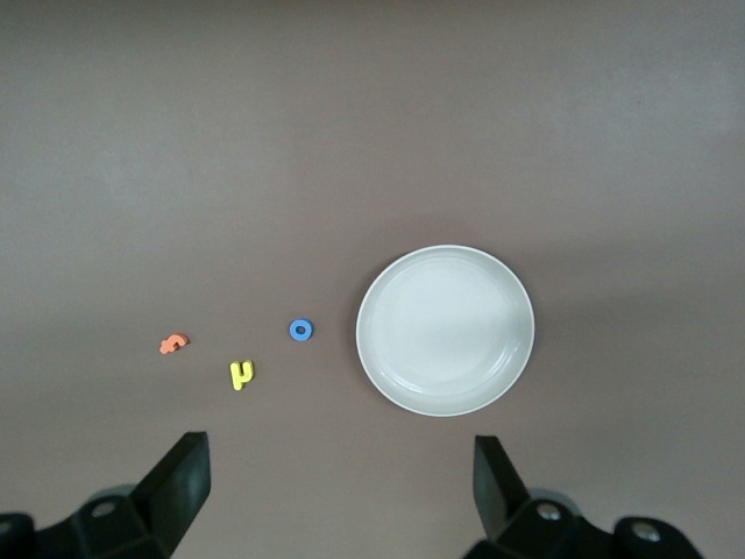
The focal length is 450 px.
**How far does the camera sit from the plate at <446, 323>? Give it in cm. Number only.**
51.8

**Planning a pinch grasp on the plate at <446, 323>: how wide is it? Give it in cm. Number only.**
19.7

